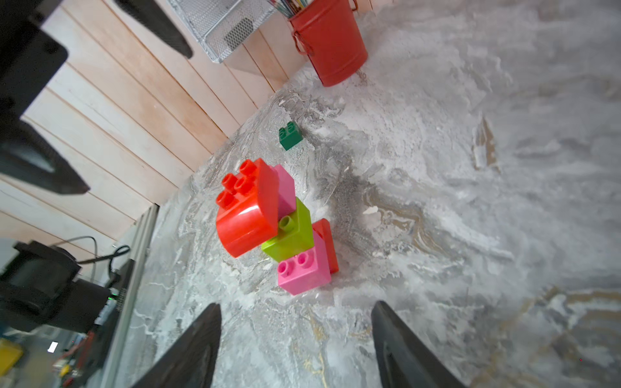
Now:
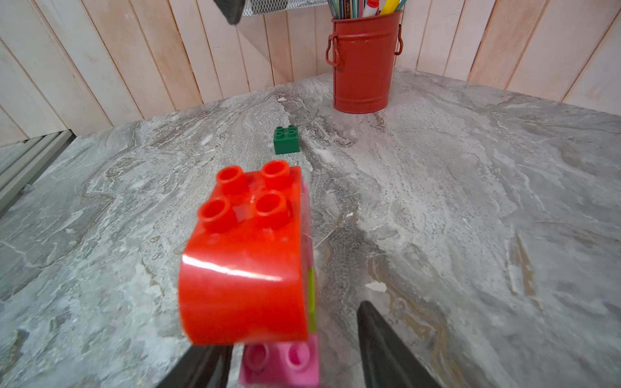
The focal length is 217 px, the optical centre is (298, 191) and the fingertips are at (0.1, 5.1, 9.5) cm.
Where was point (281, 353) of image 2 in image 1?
[294, 261]
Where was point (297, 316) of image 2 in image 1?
[265, 225]
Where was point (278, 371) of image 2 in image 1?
[295, 271]
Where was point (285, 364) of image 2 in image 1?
[296, 265]
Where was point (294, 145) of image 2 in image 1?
[296, 136]
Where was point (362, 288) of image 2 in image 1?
[361, 216]
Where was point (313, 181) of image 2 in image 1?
[316, 157]
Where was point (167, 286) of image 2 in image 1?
[241, 267]
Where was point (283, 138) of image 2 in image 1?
[285, 135]
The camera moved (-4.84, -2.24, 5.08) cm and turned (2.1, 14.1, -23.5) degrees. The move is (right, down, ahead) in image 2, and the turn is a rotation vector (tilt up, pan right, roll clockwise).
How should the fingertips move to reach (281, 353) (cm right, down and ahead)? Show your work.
In image 1: (294, 261)
Lens distortion: small
With the camera's turn undone = (294, 261) rotated by (-2.1, -14.1, 23.5) degrees = (209, 254)
Shift in y = 254 - 353 = -99 px
Pixels from centre = 254 - 191 = 63 px
Depth = (focal length · move down - pixels from centre · move ahead) / shift = (217 · (-2.24) - 63 · 5.08) / (-99) = (-486.08 - 320.04) / (-99) = -806.12 / (-99) = 8.1 cm
Right of the camera ≈ -0.6 cm
Down from the camera ≈ 5.7 cm
From the fingertips = (right, down, depth) - fingertips = (-0.6, 5.7, 8.1) - (0.1, 5.1, 9.5) = (-0.7, 0.6, -1.4) cm
Is that point where the fingertips would close? yes
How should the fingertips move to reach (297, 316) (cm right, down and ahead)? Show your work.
In image 1: (265, 225)
Lens distortion: small
With the camera's turn undone = (265, 225) rotated by (-2.1, -14.1, 23.5) degrees = (194, 207)
Shift in y = 207 - 316 = -109 px
Pixels from centre = 207 - 191 = 16 px
Depth = (focal length · move down - pixels from centre · move ahead) / shift = (217 · (-2.24) - 16 · 5.08) / (-109) = (-486.08 - 81.28) / (-109) = -567.36 / (-109) = 5.2 cm
Right of the camera ≈ 0.0 cm
Down from the camera ≈ 2.8 cm
From the fingertips = (right, down, depth) - fingertips = (0.0, 2.8, 5.2) - (0.1, 5.1, 9.5) = (-0.1, -2.3, -4.3) cm
Is that point where the fingertips would close? no
